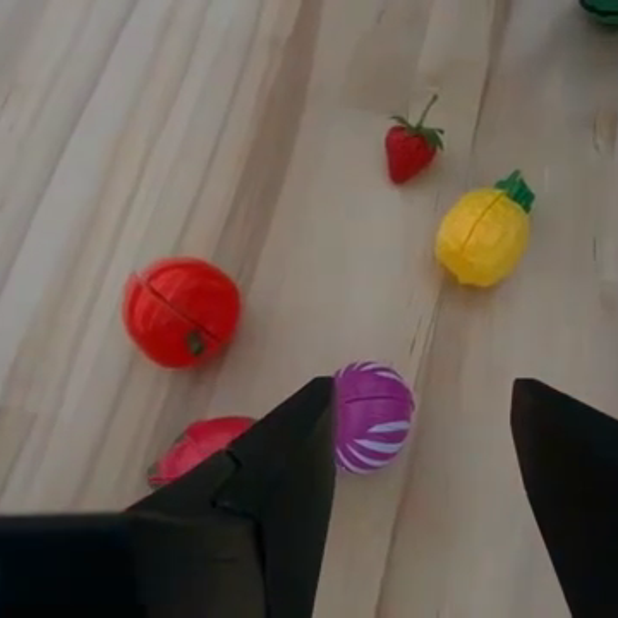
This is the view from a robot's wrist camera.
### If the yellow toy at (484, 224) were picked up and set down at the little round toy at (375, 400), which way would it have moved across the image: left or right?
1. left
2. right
1. left

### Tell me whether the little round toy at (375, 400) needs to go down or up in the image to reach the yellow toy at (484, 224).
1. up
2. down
1. up

